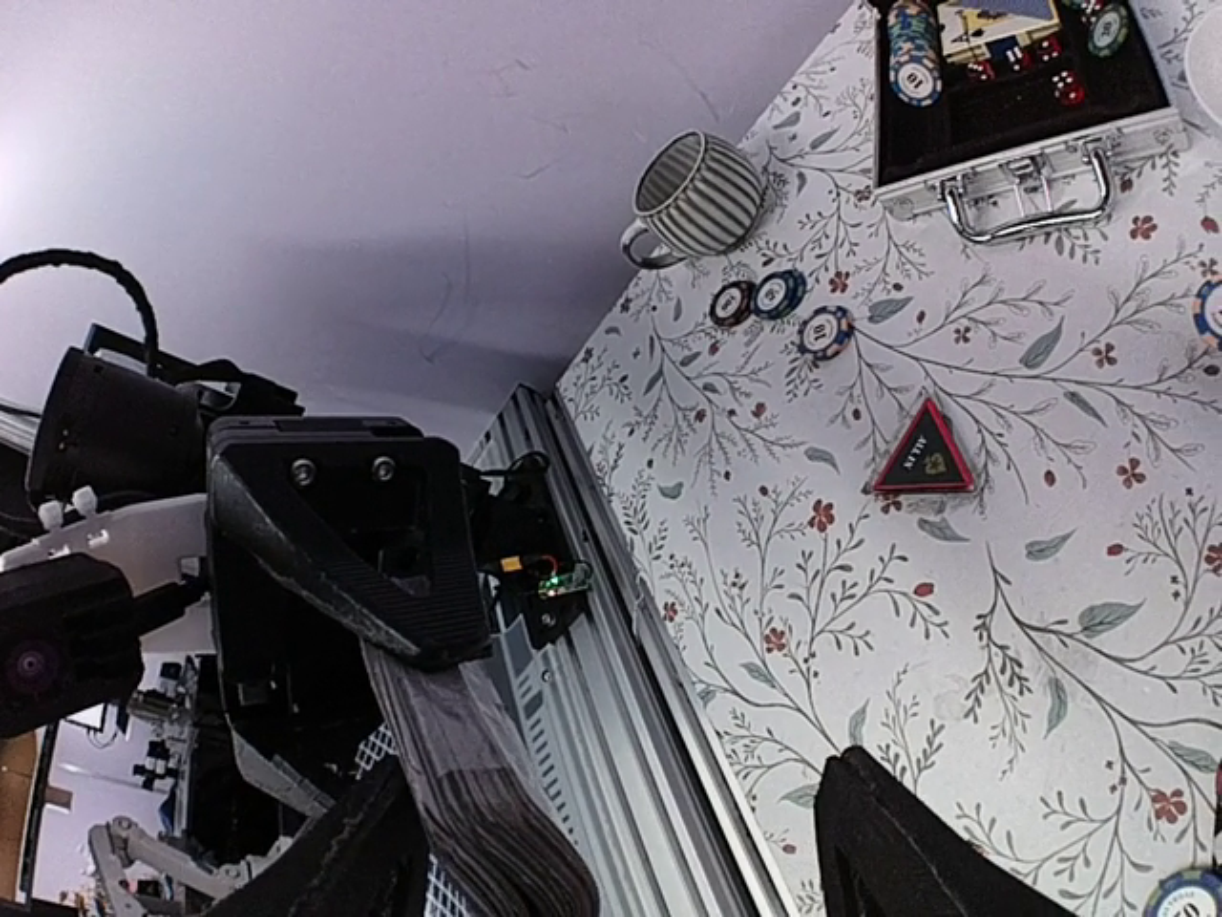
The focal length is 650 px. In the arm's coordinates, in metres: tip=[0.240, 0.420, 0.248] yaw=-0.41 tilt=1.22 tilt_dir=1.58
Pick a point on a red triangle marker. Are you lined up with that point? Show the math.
Red triangle marker: at (927, 463)
Spot straight below the gripper: (623, 788)
Error right in the picture ≈ -0.010 m, ignoring height (the point only appears right of the landing spot because of the viewpoint)
Error up in the picture ≈ 0.163 m
Picture right, in the arm's axes = (cos(yaw), sin(yaw)) = (cos(-0.41), sin(-0.41)) = (0.917, -0.399)
Picture up, in the arm's axes = (-sin(yaw), cos(yaw)) = (0.399, 0.917)
Move = error right · picture right + error up · picture up = -0.010 · (0.917, -0.399) + 0.163 · (0.399, 0.917) = (0.056, 0.153) m
New position = tip + move = (0.240, 0.420) + (0.056, 0.153) = (0.296, 0.573) m
Length of the move = √(0.056² + 0.153²) = 0.163 m
Lined up (within 0.02 m)? 0.163 ≥ 0.02, so no
